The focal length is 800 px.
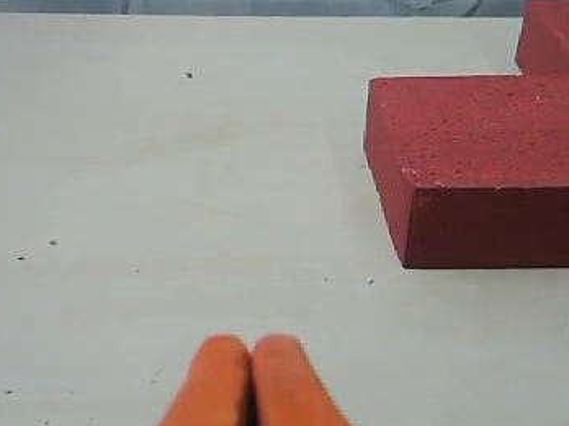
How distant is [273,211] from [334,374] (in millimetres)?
123

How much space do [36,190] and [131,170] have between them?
0.056 m

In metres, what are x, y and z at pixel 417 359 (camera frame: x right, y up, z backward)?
(0.058, -0.065, -0.362)

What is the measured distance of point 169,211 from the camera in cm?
44.6

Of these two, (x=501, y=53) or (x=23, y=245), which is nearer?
(x=23, y=245)

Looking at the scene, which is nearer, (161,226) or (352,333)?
(352,333)

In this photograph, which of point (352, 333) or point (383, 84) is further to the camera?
point (383, 84)

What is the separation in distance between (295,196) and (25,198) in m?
0.154

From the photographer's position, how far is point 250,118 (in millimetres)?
534

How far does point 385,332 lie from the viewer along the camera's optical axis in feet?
1.228

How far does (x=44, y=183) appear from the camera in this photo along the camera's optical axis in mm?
464

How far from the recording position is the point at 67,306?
0.381m

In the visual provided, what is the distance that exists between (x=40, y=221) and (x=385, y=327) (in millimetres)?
194

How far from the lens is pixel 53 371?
1.140 ft

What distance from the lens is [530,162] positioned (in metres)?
0.405

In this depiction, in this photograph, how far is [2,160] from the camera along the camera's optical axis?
482 millimetres

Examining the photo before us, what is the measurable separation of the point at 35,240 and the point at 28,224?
16 mm

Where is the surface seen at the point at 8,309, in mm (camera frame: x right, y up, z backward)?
(-130, -46, -377)

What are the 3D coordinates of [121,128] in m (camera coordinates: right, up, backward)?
(-0.106, 0.056, -0.519)

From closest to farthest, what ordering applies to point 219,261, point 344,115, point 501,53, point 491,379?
1. point 491,379
2. point 219,261
3. point 344,115
4. point 501,53

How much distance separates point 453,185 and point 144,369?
0.167m

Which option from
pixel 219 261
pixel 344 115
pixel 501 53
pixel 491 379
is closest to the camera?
pixel 491 379

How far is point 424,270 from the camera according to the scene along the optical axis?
41.2cm
